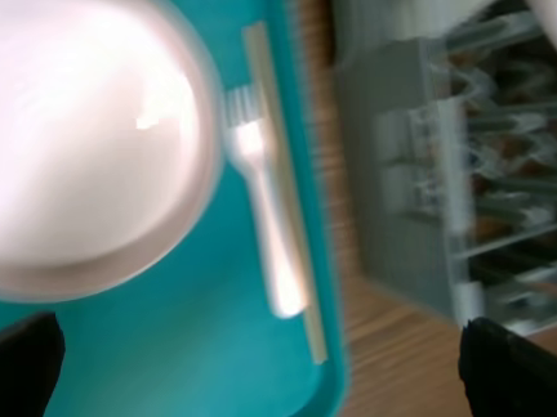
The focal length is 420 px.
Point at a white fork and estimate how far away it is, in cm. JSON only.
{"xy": [252, 142], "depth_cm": 27.4}
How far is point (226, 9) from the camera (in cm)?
26.5
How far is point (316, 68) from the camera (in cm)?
28.7
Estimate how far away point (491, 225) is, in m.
0.332
